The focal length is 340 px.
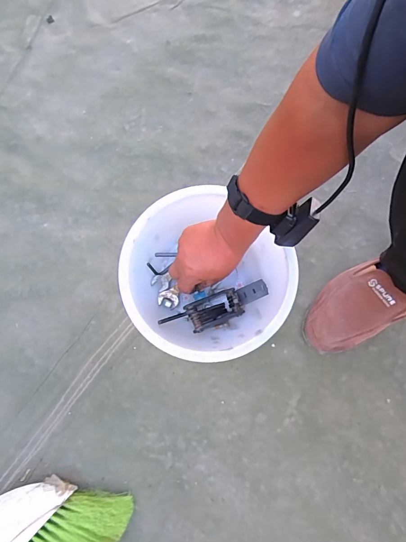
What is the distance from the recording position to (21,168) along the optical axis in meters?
0.61

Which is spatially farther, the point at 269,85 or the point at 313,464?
the point at 269,85

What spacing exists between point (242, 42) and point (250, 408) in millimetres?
665

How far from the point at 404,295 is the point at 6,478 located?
61.8cm

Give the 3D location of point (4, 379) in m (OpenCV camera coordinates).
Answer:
(-0.303, 0.166, 0.516)

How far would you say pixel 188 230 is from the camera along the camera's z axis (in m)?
0.48

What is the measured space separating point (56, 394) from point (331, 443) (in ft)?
1.36

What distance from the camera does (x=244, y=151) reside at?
0.59 m

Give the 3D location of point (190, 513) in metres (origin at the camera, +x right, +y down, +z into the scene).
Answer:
(-0.018, 0.340, 0.474)

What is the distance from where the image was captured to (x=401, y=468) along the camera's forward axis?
47.9cm

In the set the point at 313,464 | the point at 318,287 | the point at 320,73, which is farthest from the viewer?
the point at 318,287

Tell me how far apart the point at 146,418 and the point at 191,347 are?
5.33 inches

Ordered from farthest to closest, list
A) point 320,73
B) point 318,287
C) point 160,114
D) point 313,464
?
point 160,114, point 318,287, point 313,464, point 320,73

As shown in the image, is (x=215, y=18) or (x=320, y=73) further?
(x=215, y=18)

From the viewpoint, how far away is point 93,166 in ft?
1.96

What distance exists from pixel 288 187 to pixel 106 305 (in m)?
0.34

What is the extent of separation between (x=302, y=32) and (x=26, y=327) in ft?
2.40

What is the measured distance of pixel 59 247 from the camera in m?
0.57

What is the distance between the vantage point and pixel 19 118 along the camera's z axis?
2.051ft

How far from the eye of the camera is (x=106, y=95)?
2.071 ft

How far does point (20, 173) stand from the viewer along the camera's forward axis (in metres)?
0.60

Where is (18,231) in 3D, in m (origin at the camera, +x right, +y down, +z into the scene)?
(-0.313, -0.068, 0.572)

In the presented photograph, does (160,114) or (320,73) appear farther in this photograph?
(160,114)
